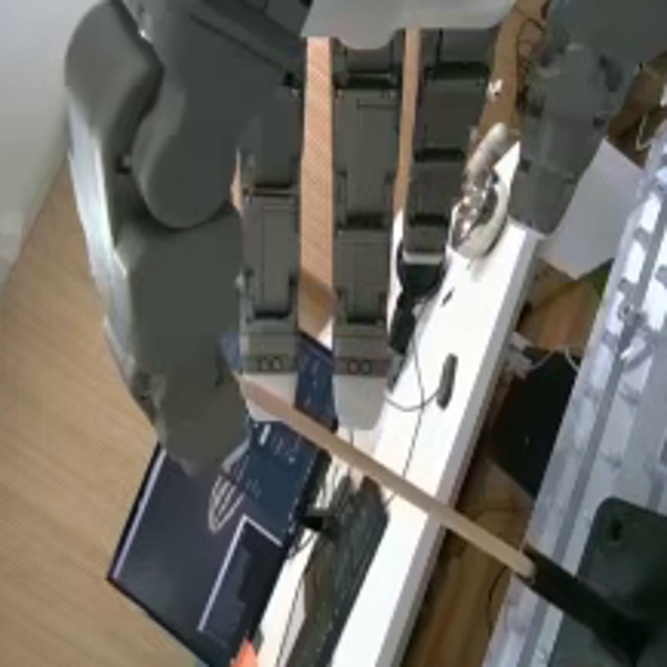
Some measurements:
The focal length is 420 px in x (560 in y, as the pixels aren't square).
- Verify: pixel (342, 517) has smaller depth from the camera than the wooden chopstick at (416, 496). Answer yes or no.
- no
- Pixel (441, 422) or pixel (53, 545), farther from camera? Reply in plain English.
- Looks like pixel (53, 545).
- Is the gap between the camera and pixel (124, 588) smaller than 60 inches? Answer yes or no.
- yes
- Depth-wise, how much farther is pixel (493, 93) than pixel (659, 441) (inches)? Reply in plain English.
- Roughly 89.5 inches.
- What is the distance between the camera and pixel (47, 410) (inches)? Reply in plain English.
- Looks like 97.4 inches.
